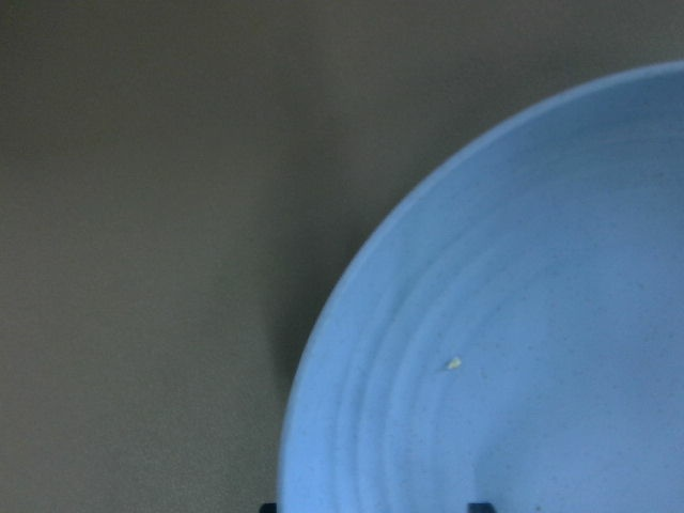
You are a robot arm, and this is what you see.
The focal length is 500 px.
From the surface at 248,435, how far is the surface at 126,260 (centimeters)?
about 7cm

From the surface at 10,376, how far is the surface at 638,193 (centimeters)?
about 20cm

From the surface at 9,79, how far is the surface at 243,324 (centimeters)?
about 10cm

